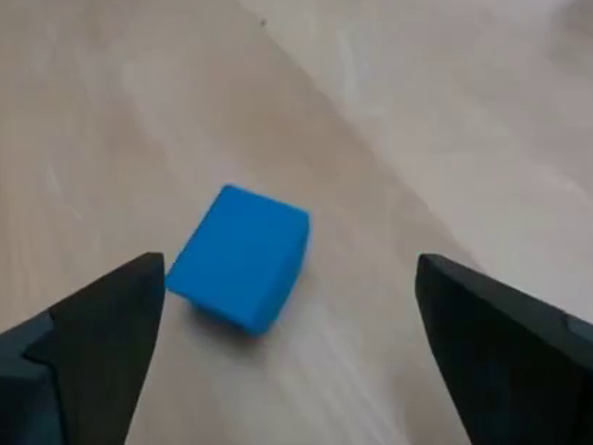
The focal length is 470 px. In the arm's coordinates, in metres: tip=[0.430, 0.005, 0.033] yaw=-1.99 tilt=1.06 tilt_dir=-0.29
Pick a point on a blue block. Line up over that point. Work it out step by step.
Blue block: pixel (236, 267)
Spot straight below the gripper: (310, 334)
Offset right in the picture ≈ -0.017 m
Offset up in the picture ≈ 0.012 m
Picture right, in the arm's axes = (cos(yaw), sin(yaw)) = (cos(-1.99), sin(-1.99)) = (-0.407, -0.913)
Picture up, in the arm's axes = (-sin(yaw), cos(yaw)) = (0.913, -0.407)
Move = offset right * picture right + offset up * picture up = -0.017 * (-0.407, -0.913) + 0.012 * (0.913, -0.407) = (0.018, 0.011) m
New position = tip + move = (0.430, 0.005) + (0.018, 0.011) = (0.448, 0.016) m
Length of the move = sqrt(0.018^2 + 0.011^2) = 0.021 m
Lined up to begin with (within 0.02 m)? 0.021 >= 0.02, so no
